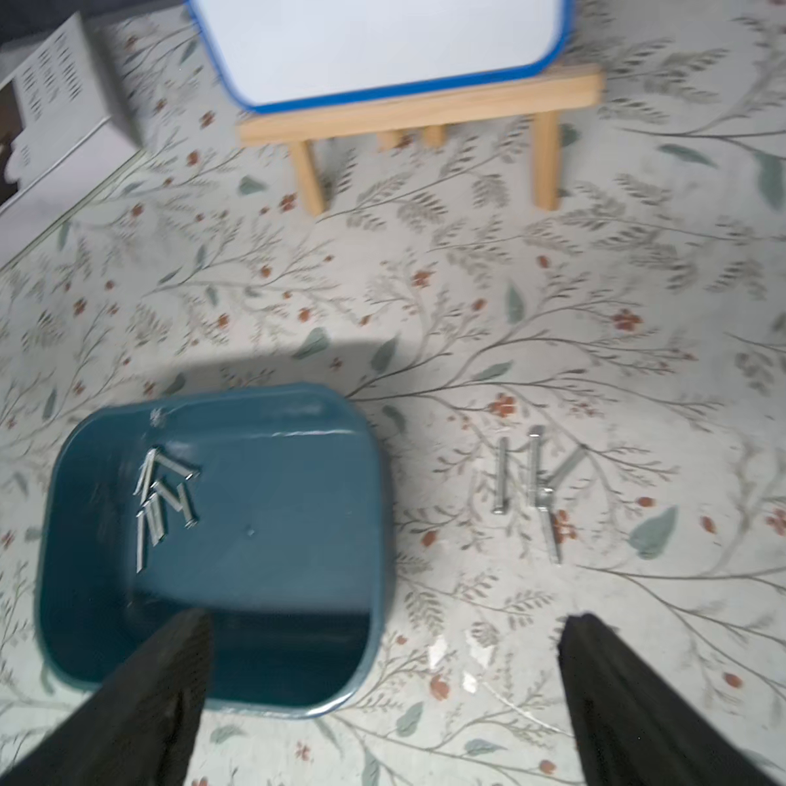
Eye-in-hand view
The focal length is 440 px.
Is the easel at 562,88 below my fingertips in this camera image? no
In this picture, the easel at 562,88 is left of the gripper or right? right
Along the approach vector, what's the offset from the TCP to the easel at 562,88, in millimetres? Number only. 204
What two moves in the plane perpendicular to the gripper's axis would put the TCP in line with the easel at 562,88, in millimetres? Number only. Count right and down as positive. 86, -114
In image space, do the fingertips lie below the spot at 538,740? no
